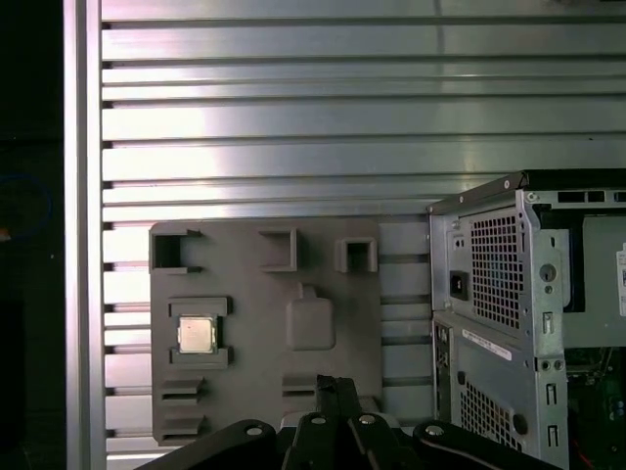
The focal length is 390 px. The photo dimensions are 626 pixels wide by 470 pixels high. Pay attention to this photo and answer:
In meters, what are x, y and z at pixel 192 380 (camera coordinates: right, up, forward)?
(-0.114, -0.132, 0.361)

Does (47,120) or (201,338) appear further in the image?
(47,120)

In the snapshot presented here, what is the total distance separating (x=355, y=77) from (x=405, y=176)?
111 millimetres

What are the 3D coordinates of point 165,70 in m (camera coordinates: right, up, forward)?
(-0.147, 0.168, 0.382)

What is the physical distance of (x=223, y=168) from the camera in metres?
0.379

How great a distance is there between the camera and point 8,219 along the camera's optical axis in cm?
121.6

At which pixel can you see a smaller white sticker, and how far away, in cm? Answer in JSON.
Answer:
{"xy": [486, 345], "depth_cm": 25.7}

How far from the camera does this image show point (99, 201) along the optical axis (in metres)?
0.376

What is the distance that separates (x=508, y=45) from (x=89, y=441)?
57.4cm

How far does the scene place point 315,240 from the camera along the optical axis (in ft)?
1.224

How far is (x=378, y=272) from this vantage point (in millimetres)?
374

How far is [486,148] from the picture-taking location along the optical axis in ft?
1.268

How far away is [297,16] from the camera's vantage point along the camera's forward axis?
15.19 inches

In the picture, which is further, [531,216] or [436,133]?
[436,133]

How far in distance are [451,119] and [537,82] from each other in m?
0.099

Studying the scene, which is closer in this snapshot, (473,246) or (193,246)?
(473,246)

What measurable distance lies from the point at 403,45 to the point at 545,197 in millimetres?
248

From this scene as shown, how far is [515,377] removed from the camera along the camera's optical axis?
224 mm

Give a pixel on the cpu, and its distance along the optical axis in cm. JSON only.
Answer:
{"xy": [197, 336], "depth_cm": 35.3}
